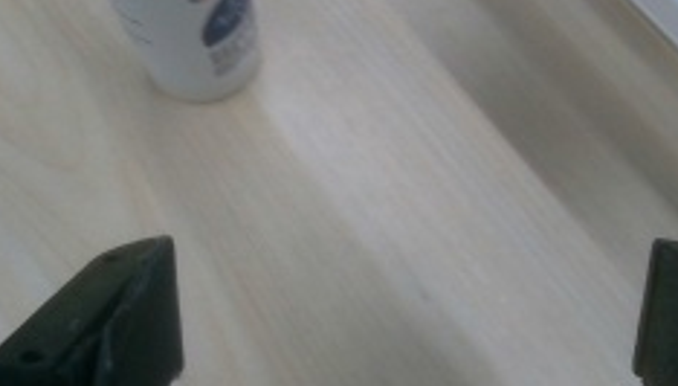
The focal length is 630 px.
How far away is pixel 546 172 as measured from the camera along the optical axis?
0.531 ft

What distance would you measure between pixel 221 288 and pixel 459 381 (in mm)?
60

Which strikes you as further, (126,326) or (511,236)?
(511,236)

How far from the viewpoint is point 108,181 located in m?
0.160

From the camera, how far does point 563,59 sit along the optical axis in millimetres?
173

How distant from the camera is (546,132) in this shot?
6.52 inches

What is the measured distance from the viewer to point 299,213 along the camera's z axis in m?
0.157

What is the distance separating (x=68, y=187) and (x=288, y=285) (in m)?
0.061

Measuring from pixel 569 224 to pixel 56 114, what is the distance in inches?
5.30

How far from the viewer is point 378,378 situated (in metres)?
0.144

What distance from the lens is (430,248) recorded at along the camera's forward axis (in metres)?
0.155

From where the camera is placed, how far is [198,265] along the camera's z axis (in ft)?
0.501

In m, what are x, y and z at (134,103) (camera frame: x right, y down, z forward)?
(-0.053, -0.023, 0.167)

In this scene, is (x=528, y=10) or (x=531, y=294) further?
(x=528, y=10)

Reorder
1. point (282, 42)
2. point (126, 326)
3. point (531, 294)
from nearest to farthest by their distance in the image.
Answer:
point (126, 326), point (531, 294), point (282, 42)

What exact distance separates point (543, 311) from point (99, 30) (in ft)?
0.451

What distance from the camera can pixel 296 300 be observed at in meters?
0.150

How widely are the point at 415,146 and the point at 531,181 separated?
0.031 meters

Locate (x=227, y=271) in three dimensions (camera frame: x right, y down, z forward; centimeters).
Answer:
(-2.7, 1.9, 15.2)

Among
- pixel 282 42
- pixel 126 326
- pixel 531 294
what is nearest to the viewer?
pixel 126 326

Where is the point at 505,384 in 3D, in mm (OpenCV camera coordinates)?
(39, 45, 144)

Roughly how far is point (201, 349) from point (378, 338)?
41 millimetres
